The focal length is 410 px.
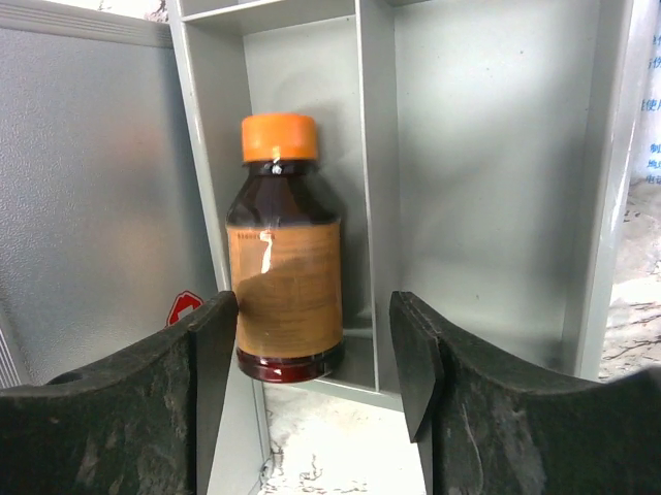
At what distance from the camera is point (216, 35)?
0.16 m

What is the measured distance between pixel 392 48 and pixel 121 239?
0.12 meters

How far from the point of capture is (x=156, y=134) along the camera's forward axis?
0.15 m

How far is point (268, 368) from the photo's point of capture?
14.9 cm

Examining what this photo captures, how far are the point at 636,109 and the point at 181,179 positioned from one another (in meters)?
0.15

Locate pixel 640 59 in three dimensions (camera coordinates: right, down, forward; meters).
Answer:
(0.073, -0.045, 0.096)

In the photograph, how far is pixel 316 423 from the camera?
0.23 meters

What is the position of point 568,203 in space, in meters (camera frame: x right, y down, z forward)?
(0.081, -0.016, 0.139)

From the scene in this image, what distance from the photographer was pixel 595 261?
0.11 meters

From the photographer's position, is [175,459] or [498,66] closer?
[175,459]

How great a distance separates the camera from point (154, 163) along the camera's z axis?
14.8 centimetres

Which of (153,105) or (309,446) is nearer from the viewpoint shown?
(153,105)

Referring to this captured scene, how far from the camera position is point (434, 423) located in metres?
0.10

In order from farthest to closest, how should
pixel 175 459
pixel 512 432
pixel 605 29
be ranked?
pixel 605 29 → pixel 175 459 → pixel 512 432

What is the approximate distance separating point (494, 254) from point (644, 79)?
73 mm

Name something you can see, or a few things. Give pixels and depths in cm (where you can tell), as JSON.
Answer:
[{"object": "brown orange-capped glass bottle", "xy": [286, 290]}, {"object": "grey divided tray", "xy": [485, 155], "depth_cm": 14.5}]

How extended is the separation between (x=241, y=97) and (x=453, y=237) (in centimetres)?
10.7

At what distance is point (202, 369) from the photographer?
0.352 feet
